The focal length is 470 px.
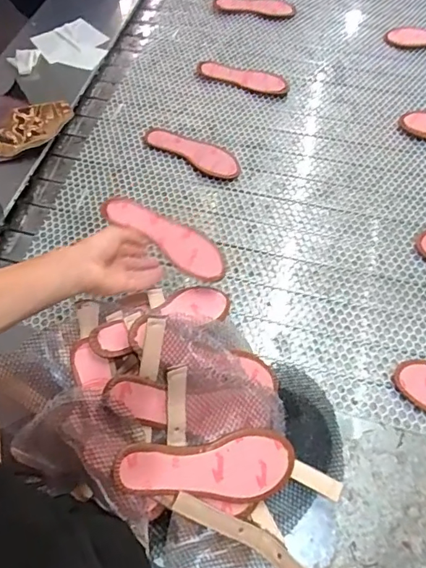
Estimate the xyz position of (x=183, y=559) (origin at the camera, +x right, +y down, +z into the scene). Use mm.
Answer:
(-37, 330, 594)

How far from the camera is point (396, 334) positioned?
0.82 m

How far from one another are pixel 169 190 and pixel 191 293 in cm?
30.8

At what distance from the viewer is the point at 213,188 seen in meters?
0.95

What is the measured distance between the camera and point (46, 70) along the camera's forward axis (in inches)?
41.42

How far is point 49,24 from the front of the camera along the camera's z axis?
1164 mm

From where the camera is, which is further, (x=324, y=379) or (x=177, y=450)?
(x=324, y=379)

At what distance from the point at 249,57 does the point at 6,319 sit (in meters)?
0.95

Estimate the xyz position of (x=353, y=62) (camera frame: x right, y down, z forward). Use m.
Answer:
(0.352, -0.557, 1.157)

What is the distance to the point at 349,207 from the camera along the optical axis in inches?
36.56

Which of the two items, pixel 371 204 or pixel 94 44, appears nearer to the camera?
pixel 371 204

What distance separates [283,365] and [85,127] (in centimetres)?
66.0

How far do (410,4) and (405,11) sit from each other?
3.8 centimetres

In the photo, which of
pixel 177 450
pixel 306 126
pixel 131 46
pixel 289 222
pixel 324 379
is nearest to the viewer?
pixel 177 450

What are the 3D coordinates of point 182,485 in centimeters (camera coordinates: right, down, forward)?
(-3.8, 24.1, 58.5)

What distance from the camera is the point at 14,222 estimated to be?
0.90 m

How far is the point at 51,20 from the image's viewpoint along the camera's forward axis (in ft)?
3.77

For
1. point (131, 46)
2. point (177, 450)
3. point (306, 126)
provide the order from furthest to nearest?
point (131, 46) > point (306, 126) > point (177, 450)

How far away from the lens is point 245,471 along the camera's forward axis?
61.2 cm

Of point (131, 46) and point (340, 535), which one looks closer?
point (340, 535)

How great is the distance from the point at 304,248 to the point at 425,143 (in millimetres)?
403

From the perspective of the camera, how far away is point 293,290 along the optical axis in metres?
0.85

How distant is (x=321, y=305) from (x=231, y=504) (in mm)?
371
